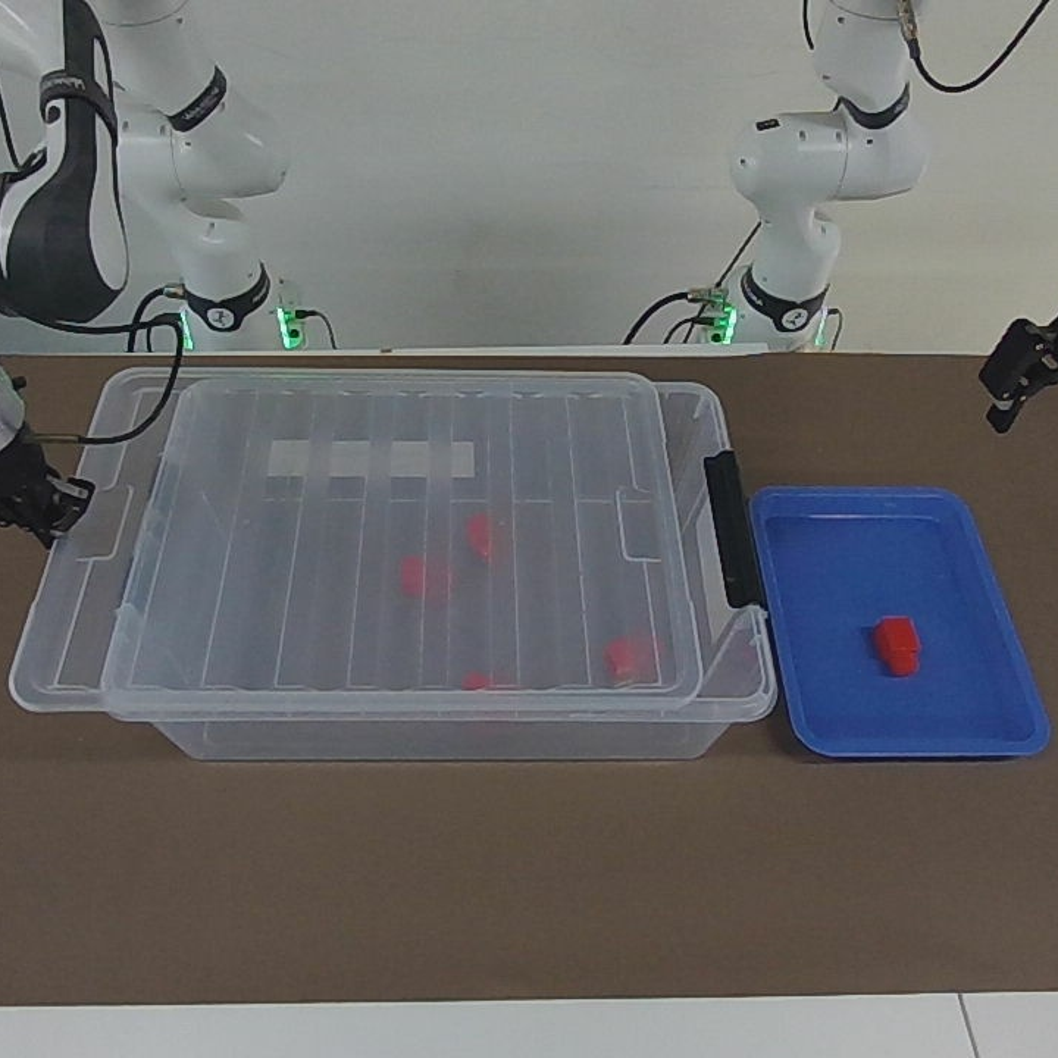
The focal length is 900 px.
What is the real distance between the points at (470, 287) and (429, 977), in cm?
146.6
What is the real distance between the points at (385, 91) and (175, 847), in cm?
129.7
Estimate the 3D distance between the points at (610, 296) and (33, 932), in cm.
157.8
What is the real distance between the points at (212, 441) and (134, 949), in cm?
47.9
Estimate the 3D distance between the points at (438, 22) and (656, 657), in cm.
120.1
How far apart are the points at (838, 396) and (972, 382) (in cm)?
19.3
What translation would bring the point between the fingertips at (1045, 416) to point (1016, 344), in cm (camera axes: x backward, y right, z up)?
7.8, -6.8, 4.4
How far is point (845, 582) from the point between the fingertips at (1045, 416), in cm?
33.4
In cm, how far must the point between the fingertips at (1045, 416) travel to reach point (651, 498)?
34.2
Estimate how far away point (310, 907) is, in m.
0.827
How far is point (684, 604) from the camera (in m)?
0.819
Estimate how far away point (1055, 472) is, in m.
1.148
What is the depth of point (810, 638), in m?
0.989
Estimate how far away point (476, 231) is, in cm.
182.1
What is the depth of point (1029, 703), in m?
0.934
